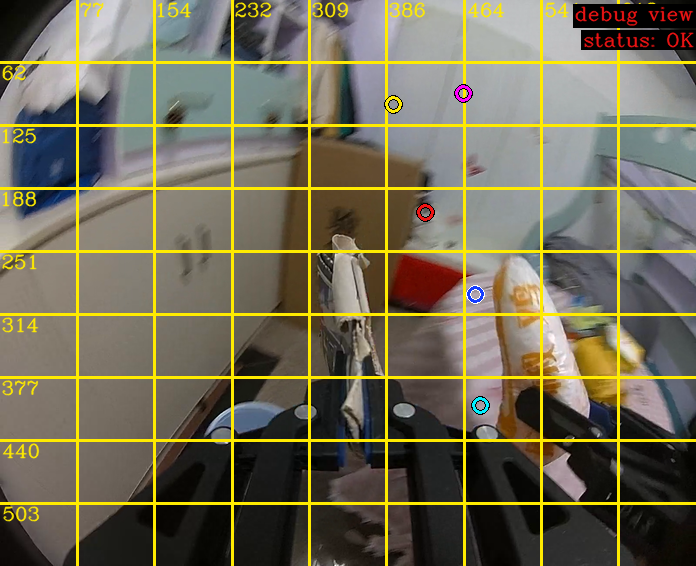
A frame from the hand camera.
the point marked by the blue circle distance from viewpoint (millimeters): 371
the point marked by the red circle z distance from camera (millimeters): 1320
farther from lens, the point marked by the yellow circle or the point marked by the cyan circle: point marked by the yellow circle
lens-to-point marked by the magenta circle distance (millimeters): 1082
